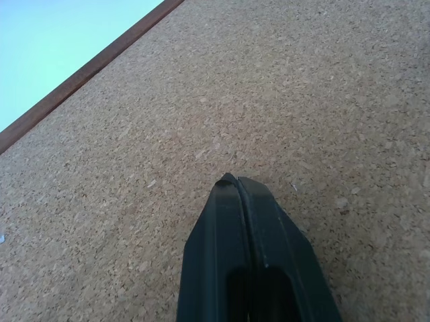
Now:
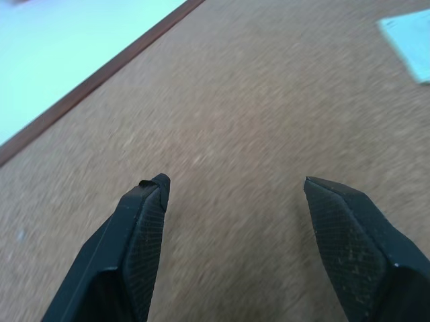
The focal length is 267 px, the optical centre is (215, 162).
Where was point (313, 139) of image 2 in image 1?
[346, 127]
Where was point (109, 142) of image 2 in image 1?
[104, 133]
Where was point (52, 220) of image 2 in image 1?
[36, 222]
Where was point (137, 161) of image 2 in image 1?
[133, 154]
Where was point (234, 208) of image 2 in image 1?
hidden
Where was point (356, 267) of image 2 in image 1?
on the gripper
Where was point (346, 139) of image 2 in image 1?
[390, 127]
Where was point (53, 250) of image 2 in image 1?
[33, 259]
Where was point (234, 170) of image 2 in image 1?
[246, 166]
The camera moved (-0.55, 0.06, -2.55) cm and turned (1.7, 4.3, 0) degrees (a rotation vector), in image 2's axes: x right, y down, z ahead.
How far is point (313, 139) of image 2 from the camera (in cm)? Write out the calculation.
Match in image 1: (346, 127)
Lens distortion: small
With the camera's turn undone = (346, 127) rotated by (-1.7, -4.3, 0) degrees = (322, 136)
Shift in x = 322 - 313 = 9 px, too small to triangulate
Estimated depth ~ 13.9 cm
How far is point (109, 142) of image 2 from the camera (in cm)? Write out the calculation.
Match in image 1: (104, 133)
Lens distortion: small
With the camera's turn undone = (104, 133) rotated by (-1.7, -4.3, 0) degrees = (80, 140)
Shift in x = 80 - 109 = -29 px
Pixels from centre = 80 - 215 = -135 px
Depth = (focal length * move right - pixels from centre * move ahead) / shift = (267 * (-0.55) - (-135) * (-2.55)) / (-29) = (-146.85 - 344.25) / (-29) = -491.1 / (-29) = 16.9 cm
